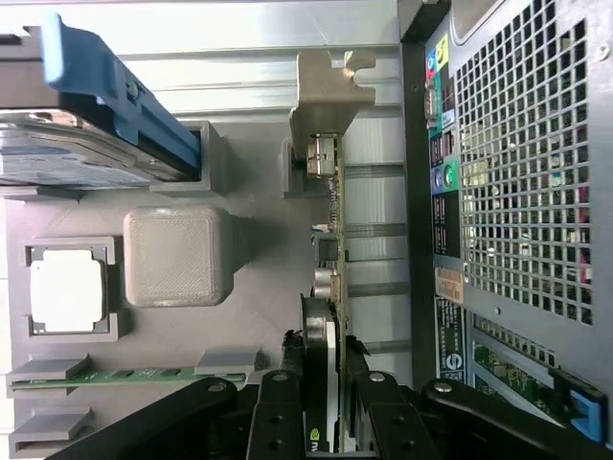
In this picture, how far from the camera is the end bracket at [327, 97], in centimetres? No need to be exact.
11
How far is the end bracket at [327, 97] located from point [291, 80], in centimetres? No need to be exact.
15
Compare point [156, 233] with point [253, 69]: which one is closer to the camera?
point [156, 233]
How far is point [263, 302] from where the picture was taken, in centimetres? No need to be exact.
25
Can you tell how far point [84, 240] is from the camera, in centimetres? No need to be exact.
23
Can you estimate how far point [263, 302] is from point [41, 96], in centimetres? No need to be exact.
18
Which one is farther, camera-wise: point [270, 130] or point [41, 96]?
point [270, 130]
